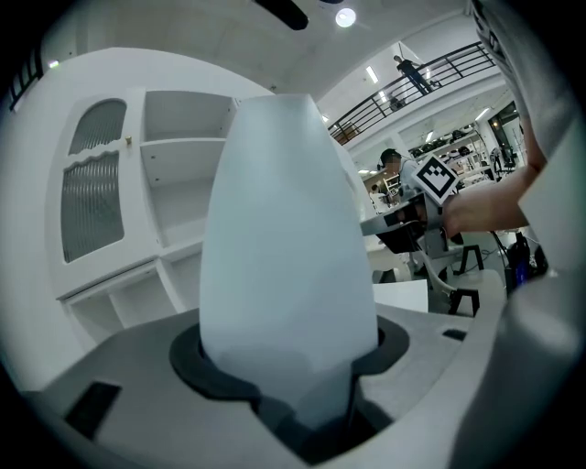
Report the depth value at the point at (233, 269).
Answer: 5.9 cm.
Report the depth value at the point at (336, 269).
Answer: 6.4 cm.
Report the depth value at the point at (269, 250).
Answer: 6.2 cm.
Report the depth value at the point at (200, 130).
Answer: 56.1 cm.
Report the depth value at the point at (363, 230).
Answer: 23.0 cm.
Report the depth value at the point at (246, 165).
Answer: 7.4 cm.
